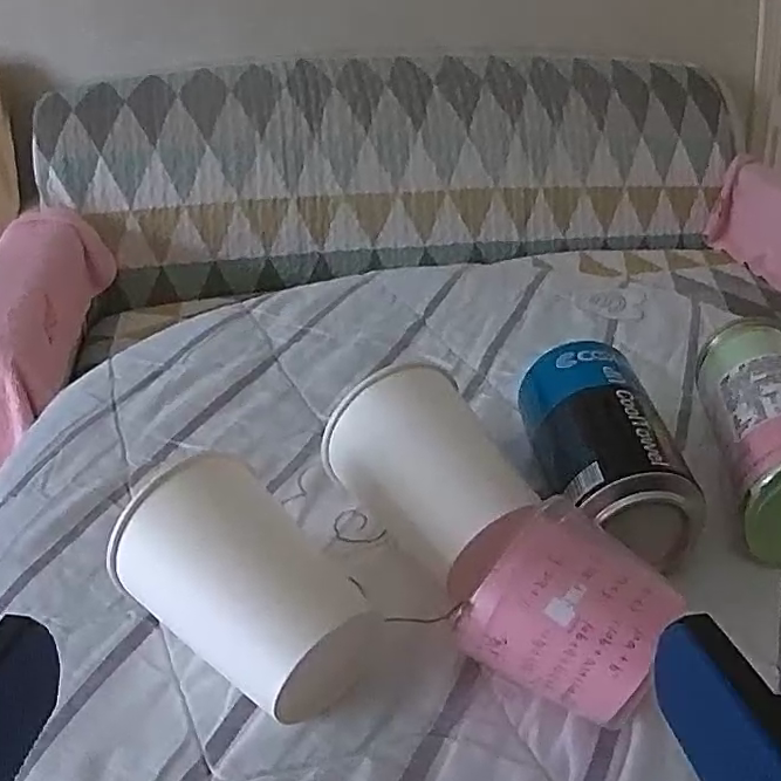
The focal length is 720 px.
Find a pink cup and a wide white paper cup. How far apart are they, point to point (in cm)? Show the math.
Pink cup: at (573, 611), depth: about 22.0 cm
Wide white paper cup: at (207, 553), depth: about 24.1 cm
Gap across the image: about 12.2 cm
Depth gap = 24.1 - 22.0 = 2.1 cm
Distance = sqrt(gap across the image^2 + depth gap^2) = sqrt(12.2^2 + 2.1^2) = 12.4 cm
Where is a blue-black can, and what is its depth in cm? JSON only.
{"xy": [604, 447], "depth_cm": 28.4}
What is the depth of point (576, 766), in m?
0.221
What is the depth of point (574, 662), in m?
0.216
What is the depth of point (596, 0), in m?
1.442
